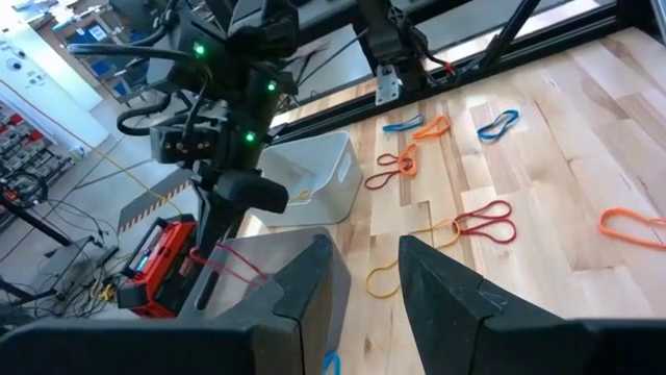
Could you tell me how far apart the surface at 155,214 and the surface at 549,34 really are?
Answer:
~3144 mm
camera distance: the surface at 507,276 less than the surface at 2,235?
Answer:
Yes
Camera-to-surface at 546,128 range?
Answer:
~476 mm
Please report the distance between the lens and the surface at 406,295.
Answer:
~97 mm
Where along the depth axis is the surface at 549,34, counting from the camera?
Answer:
~612 mm
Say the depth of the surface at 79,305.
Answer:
~2443 mm
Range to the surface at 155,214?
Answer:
~2988 mm
